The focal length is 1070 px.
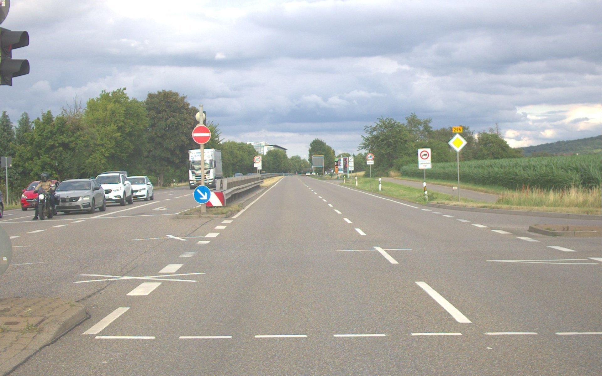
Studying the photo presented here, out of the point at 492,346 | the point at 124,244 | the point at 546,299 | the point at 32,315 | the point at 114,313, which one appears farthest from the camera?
the point at 124,244

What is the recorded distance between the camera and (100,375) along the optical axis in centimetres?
804

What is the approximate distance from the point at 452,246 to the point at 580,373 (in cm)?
1376

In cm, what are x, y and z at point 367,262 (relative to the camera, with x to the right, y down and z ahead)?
(116, 130, 1809)

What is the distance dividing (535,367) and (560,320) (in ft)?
9.26

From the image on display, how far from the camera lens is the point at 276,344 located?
9.42 m

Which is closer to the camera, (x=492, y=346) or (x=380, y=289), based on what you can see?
(x=492, y=346)

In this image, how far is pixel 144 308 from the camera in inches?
475

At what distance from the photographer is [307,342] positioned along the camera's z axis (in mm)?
9550

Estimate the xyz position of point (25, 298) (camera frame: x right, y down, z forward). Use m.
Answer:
(-3.31, 1.37, 13.00)

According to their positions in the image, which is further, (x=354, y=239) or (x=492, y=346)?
(x=354, y=239)

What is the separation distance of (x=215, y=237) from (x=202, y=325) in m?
14.3

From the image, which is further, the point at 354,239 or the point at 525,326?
the point at 354,239

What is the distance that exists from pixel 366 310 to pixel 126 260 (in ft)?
25.3

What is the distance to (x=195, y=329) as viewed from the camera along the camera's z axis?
10436mm

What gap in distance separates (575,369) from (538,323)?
2652mm

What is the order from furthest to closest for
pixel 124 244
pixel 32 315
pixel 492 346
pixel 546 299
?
pixel 124 244 > pixel 546 299 > pixel 32 315 > pixel 492 346

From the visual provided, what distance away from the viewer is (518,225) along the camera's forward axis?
101ft

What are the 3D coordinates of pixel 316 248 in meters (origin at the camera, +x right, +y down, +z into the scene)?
(0.35, 1.27, 21.46)

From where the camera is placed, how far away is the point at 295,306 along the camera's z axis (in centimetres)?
1208

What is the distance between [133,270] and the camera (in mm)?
16790

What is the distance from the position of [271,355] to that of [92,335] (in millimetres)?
2017

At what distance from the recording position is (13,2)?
10678 mm
